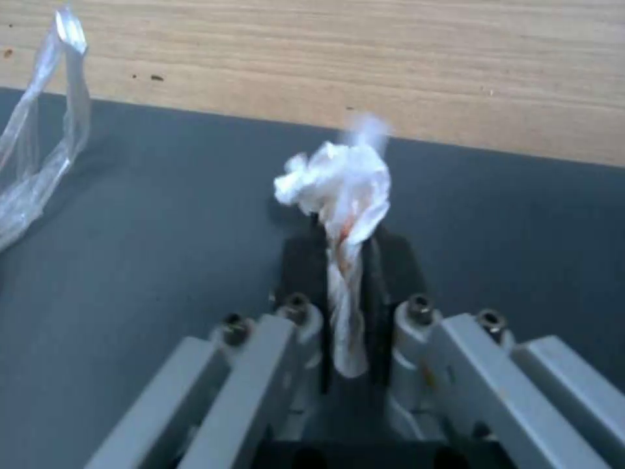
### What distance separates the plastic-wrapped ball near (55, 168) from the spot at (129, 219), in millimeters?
40

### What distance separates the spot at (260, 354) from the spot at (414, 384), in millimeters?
43

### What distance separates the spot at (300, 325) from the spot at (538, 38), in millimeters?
199

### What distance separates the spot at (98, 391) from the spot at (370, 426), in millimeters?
86

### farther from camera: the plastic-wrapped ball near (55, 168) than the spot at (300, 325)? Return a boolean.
true

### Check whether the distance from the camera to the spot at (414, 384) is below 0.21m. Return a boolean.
true

